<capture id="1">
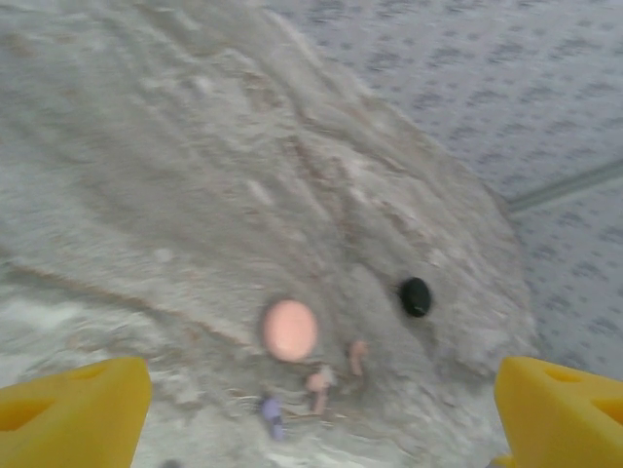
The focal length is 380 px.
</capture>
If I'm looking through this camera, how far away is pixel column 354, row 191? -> 46.7 cm.
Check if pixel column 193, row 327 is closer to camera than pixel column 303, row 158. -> Yes
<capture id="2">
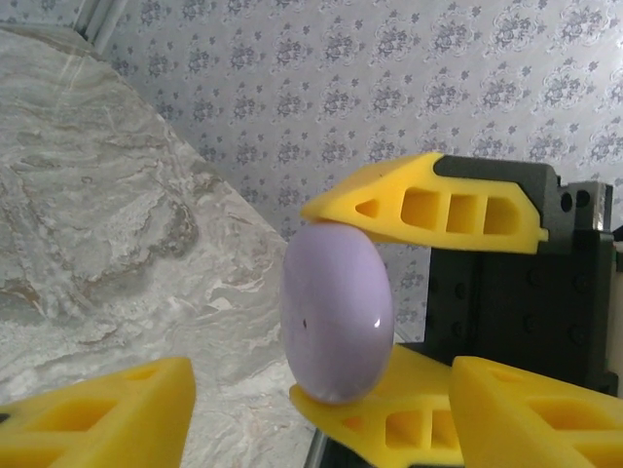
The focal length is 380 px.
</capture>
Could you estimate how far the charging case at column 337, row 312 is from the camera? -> Looks like 8.7 cm.
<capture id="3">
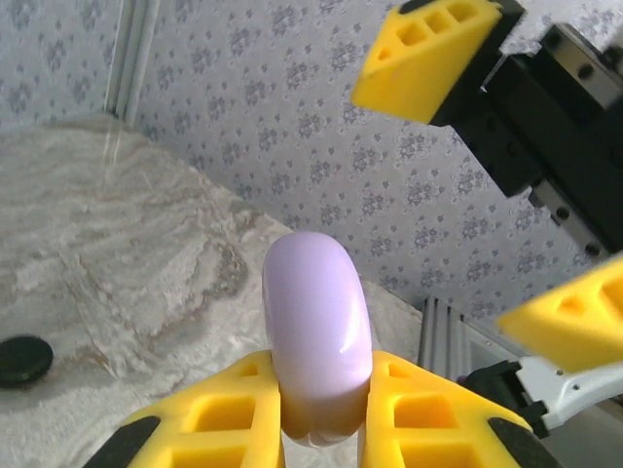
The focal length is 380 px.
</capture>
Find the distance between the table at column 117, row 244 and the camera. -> I'd estimate 49.7 cm.
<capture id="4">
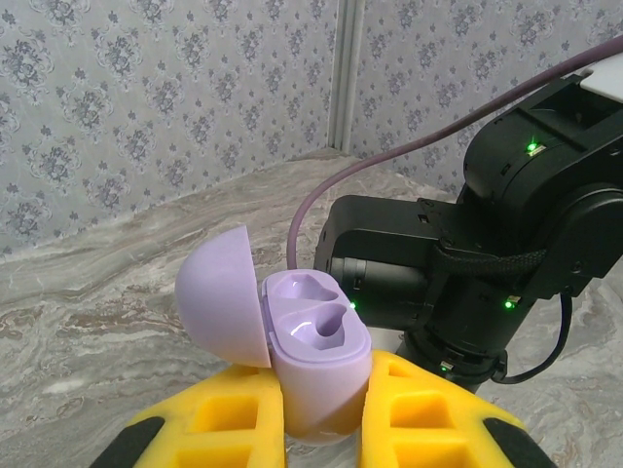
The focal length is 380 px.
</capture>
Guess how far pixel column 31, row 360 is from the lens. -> It's about 37.4 cm away.
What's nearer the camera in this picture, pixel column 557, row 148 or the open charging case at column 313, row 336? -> Looks like the open charging case at column 313, row 336.
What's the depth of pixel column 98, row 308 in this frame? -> Estimated at 43.7 cm.
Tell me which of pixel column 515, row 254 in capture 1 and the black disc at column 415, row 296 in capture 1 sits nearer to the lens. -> The black disc at column 415, row 296 in capture 1, by the look of it.
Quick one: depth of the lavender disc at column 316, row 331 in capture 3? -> About 7.1 cm from the camera.
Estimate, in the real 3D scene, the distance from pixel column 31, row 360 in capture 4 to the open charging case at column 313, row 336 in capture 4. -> It's about 41.8 cm.
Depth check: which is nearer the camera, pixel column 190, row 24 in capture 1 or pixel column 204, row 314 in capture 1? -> I'd say pixel column 204, row 314 in capture 1.
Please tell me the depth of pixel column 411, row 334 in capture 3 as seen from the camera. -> It's 63.6 cm away.
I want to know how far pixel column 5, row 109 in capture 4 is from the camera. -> Around 45.9 cm.
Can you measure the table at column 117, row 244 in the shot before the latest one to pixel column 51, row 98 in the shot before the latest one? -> About 32.8 cm, straight-line.
